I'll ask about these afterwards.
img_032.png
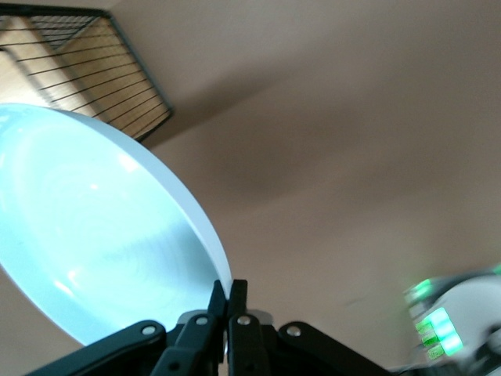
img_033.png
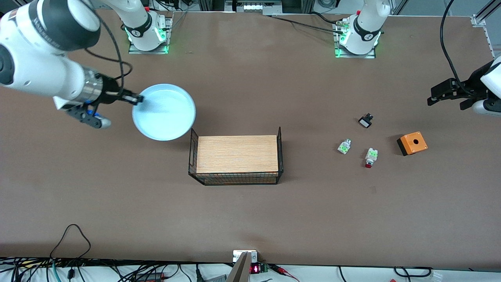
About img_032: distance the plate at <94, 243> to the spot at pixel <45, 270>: 5.3 cm
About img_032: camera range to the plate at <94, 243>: 19.2 cm
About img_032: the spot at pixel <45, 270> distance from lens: 21.0 cm
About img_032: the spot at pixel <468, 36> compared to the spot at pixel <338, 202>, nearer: The spot at pixel <468, 36>
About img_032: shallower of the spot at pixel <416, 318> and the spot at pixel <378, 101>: The spot at pixel <378, 101>
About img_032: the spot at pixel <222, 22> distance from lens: 39.5 cm
